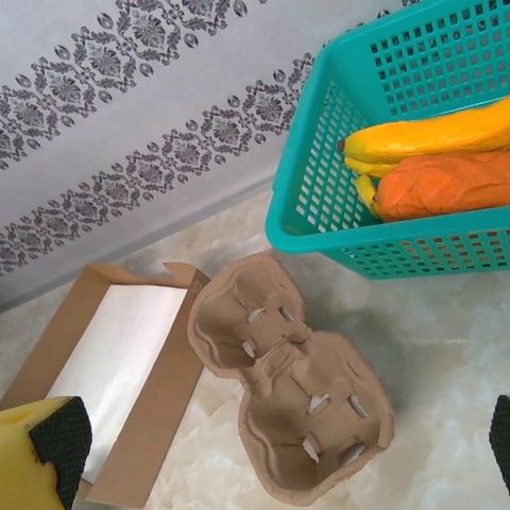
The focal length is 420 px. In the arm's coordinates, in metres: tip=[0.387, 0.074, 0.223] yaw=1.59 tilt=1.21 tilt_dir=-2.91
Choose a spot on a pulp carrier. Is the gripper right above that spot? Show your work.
Pulp carrier: pixel (289, 383)
Where the gripper would land: below the image
Gap right in the image ≈ -0.104 m
Gap up in the image ≈ 0.103 m
Image right, in the arm's axes = (cos(yaw), sin(yaw)) = (cos(1.59), sin(1.59)) = (-0.019, 1.000)
Image up, in the arm's axes = (-sin(yaw), cos(yaw)) = (-1.000, -0.019)
Move = gap right * image right + gap up * image up = -0.104 * (-0.019, 1.000) + 0.103 * (-1.000, -0.019) = (-0.101, -0.106) m
New position = tip + move = (0.387, 0.074) + (-0.101, -0.106) = (0.286, -0.032) m
Distance to move = sqrt((-0.101)^2 + (-0.106)^2) = 0.146 m
Lined up (within 0.02 m)? 0.146 >= 0.02, so no
